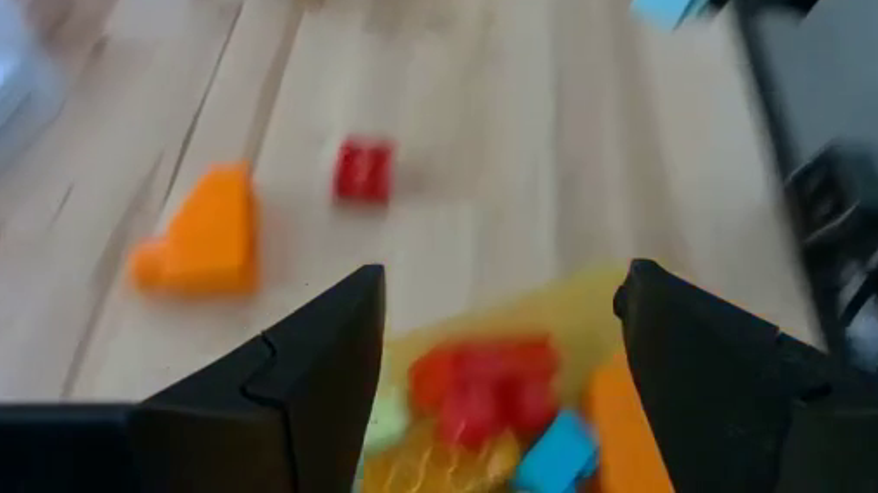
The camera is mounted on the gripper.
<question>If the brick located at <362, 170> slid into the wedge located at <201, 236>, which way would the wedge located at <201, 236> get knocked from the camera's view, left or right? Return JSON.</question>
<answer>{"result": "left"}</answer>
<question>If a cover slid in from the right edge of the image, would the wedge located at <201, 236> be hidden before or after the brick located at <362, 170>? Return JSON.</question>
<answer>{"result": "after"}</answer>
